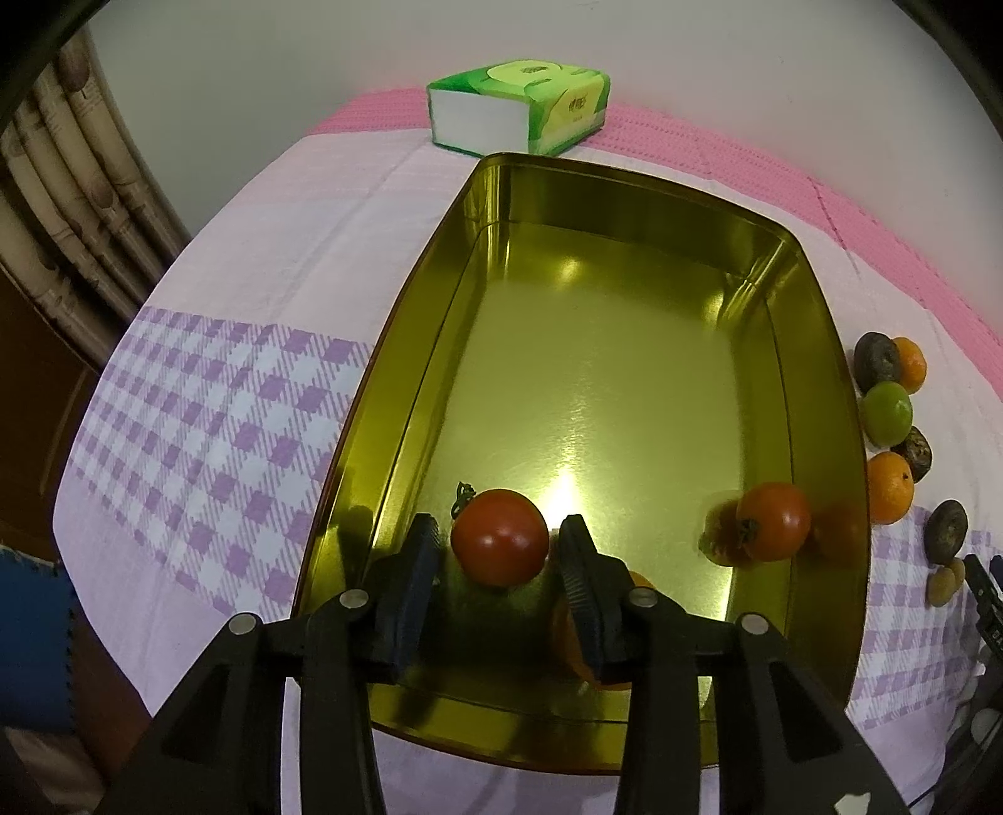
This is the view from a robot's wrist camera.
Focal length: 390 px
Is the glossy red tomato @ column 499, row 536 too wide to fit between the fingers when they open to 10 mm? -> Yes
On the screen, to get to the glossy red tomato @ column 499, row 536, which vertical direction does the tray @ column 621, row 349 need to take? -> Down
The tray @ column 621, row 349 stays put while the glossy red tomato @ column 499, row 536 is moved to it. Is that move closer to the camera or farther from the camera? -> Farther
